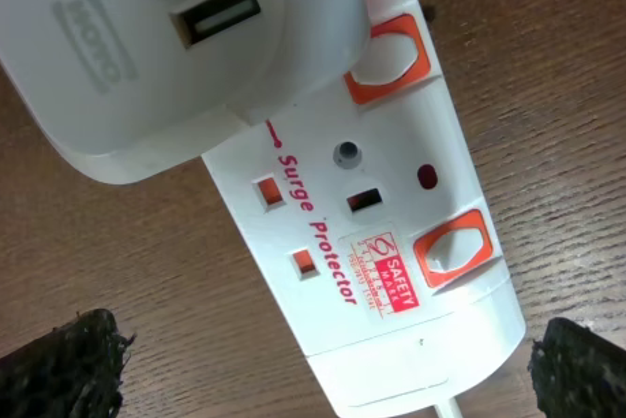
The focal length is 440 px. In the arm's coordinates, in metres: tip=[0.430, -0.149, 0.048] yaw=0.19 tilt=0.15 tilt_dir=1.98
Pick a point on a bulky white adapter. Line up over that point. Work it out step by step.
Bulky white adapter: pixel (235, 70)
Where the gripper would land: (336, 271)
Error right in the picture ≈ -0.016 m
Error up in the picture ≈ 0.056 m
Picture right, in the arm's axes = (cos(yaw), sin(yaw)) = (cos(0.19), sin(0.19)) = (0.982, 0.189)
Picture up, in the arm's axes = (-sin(yaw), cos(yaw)) = (-0.189, 0.982)
Move = error right × picture right + error up × picture up = -0.016 × (0.982, 0.189) + 0.056 × (-0.189, 0.982) = (-0.026, 0.052) m
Target = tip + move = (0.430, -0.149) + (-0.026, 0.052) = (0.404, -0.097) m
Distance to move = √((-0.026)² + 0.052²) = 0.058 m
Lined up to begin with (within 0.02 m)? 0.058 ≥ 0.02, so no
